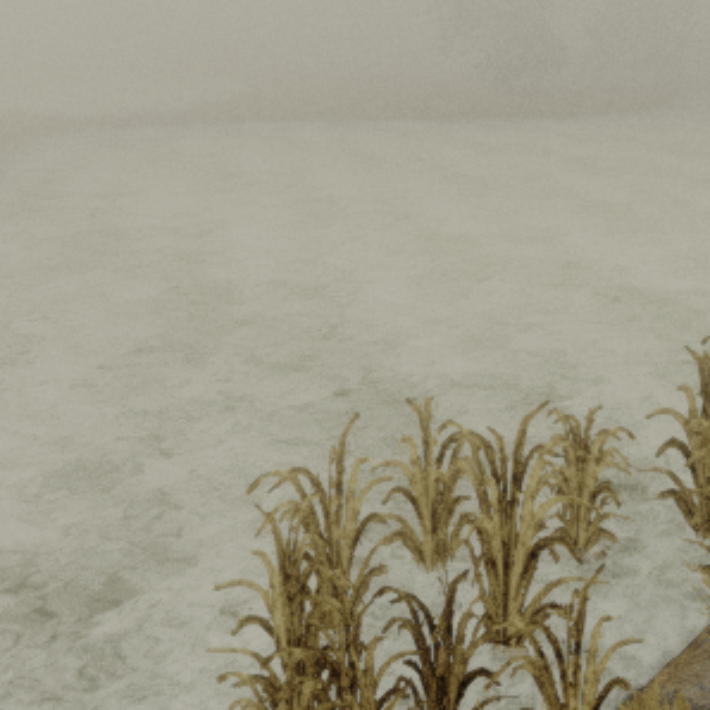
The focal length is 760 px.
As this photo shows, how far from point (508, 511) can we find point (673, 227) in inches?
538

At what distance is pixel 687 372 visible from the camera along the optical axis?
949 cm

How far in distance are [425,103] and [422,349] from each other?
3070 centimetres

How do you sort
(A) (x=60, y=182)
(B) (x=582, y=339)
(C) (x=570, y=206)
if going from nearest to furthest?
(B) (x=582, y=339)
(C) (x=570, y=206)
(A) (x=60, y=182)

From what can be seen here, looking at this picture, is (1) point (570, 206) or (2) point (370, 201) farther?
(2) point (370, 201)

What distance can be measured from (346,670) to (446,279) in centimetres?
990

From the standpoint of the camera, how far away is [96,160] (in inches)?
1049

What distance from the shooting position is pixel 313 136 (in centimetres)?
3157

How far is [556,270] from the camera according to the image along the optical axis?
45.4 ft

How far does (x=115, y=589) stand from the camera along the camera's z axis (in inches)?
262

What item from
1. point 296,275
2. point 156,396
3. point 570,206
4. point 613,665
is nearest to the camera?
point 613,665

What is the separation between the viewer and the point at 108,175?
2416 centimetres

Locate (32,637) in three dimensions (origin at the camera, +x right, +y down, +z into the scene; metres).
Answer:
(-2.25, 1.97, 6.26)

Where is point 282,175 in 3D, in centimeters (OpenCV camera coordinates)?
(-214, -574, 2393)

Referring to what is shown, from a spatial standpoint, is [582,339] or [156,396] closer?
[156,396]

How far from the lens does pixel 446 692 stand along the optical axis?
4.40 metres

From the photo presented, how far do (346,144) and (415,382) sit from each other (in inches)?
859

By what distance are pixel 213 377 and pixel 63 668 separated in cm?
468

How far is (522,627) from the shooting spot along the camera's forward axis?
152 inches

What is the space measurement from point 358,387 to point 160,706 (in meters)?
4.76

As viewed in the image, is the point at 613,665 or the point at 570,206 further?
the point at 570,206
